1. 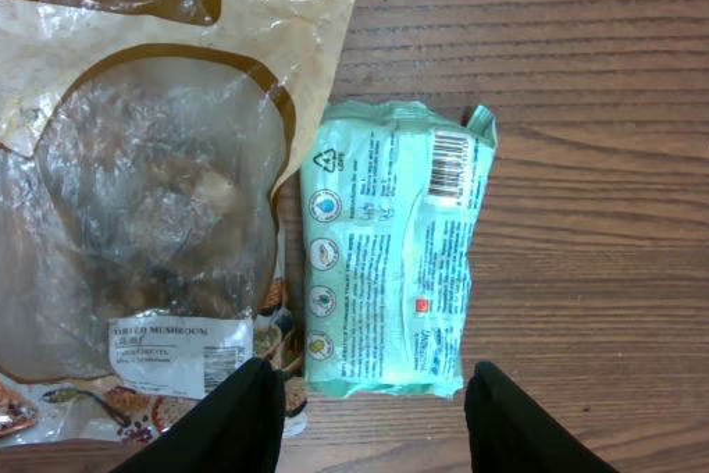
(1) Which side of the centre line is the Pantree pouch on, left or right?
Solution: left
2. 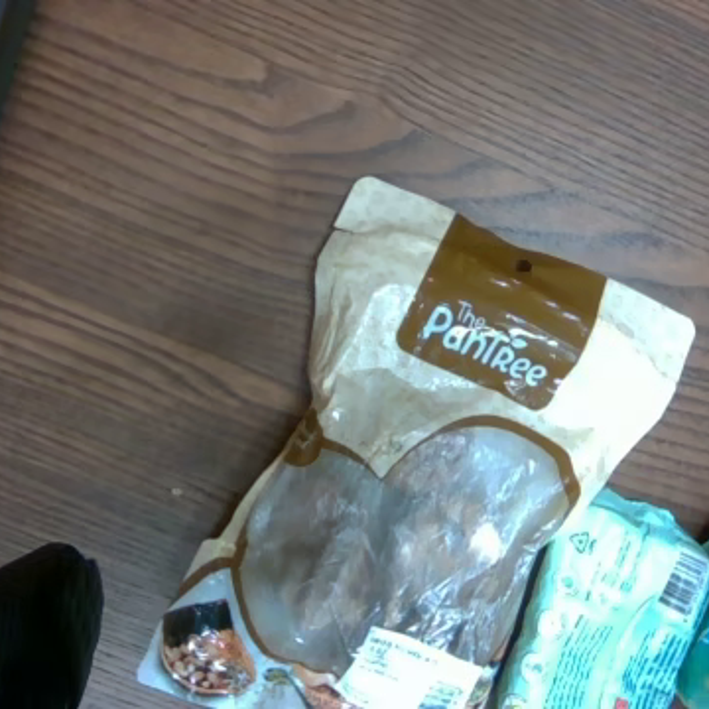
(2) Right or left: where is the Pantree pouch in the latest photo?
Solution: right
